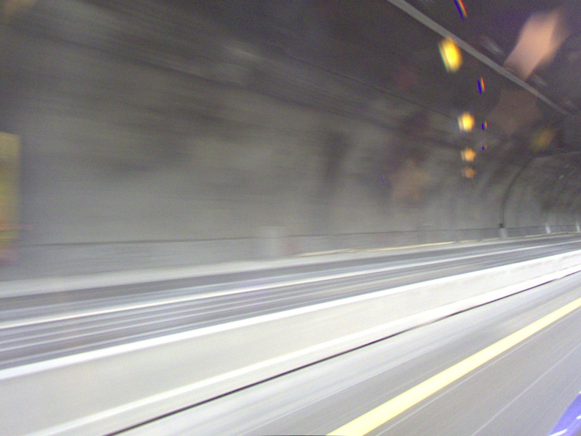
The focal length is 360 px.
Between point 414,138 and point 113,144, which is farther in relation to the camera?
point 414,138

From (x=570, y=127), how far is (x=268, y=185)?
18129 mm

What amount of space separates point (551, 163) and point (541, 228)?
6.31 meters

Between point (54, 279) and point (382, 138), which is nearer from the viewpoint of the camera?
point (54, 279)

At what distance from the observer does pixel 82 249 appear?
29.7ft

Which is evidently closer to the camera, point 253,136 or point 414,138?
point 253,136

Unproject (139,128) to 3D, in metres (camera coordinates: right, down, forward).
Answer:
(-3.86, -2.22, 9.38)

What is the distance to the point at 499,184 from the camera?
2339 cm

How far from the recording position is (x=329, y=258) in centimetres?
1201

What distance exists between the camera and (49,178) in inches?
338

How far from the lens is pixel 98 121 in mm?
8767

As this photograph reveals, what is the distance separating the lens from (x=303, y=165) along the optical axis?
13.0 m

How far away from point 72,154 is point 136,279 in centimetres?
330

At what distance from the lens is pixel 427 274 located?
9152 millimetres

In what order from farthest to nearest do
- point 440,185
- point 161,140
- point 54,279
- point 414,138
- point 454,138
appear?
point 440,185 > point 454,138 > point 414,138 > point 161,140 > point 54,279

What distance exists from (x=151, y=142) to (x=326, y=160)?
252 inches

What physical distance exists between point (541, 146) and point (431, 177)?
873cm

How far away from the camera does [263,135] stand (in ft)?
37.8

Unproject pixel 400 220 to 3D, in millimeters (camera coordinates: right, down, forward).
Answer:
(5334, 117, 17302)

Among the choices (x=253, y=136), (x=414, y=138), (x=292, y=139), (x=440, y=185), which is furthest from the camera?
(x=440, y=185)

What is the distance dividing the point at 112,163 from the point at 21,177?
6.12 feet

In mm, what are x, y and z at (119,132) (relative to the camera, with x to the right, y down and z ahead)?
(-4272, -2067, 9141)

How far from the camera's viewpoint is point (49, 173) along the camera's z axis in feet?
28.2
